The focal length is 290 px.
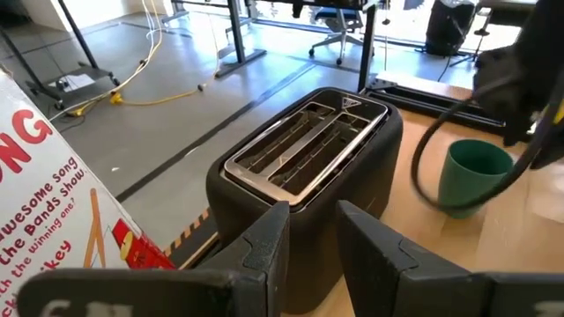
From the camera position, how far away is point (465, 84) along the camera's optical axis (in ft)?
8.005

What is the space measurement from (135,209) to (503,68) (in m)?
1.744

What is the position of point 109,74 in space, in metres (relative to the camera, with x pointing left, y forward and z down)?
(1.665, 2.692, -0.829)

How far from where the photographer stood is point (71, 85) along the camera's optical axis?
8.287ft

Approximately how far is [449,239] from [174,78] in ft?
9.622

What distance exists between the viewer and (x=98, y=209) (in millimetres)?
184

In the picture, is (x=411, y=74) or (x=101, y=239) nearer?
(x=101, y=239)

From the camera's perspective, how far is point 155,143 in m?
2.061

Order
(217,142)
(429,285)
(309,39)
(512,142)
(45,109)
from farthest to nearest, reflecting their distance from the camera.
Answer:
(309,39)
(45,109)
(217,142)
(512,142)
(429,285)

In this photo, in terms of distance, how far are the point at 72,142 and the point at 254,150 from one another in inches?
94.90

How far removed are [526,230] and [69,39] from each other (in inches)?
189.74

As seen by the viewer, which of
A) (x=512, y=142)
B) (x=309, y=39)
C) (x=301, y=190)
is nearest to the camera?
(x=301, y=190)

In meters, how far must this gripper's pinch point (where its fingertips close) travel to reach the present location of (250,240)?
0.042

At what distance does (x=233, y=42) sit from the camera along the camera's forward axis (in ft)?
10.606

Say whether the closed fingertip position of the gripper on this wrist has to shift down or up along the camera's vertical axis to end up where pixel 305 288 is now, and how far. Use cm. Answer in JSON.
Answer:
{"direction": "down", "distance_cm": 11.0}

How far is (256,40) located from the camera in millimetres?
3468

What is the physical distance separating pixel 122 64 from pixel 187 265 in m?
3.387

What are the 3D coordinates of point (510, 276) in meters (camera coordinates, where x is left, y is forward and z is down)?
(-0.028, 0.035, 0.014)

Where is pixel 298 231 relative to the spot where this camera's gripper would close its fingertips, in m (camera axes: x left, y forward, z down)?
(-0.001, 0.124, 0.038)

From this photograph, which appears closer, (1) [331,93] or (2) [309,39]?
(1) [331,93]

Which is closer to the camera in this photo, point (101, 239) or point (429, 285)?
point (429, 285)

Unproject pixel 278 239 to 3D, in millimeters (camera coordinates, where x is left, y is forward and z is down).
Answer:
(1, 73, 20)

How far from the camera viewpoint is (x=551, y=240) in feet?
1.288

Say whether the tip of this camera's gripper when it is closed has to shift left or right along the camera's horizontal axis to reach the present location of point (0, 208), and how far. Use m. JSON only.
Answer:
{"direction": "left", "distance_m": 0.136}

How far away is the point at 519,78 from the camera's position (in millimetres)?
245

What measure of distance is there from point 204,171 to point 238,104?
811mm

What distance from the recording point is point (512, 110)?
24.5 cm
